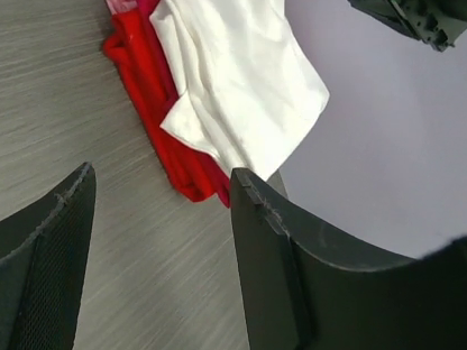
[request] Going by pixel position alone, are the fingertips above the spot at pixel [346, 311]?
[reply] Yep
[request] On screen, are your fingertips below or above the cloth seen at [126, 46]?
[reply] Below
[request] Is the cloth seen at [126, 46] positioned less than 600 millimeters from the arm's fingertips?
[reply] Yep
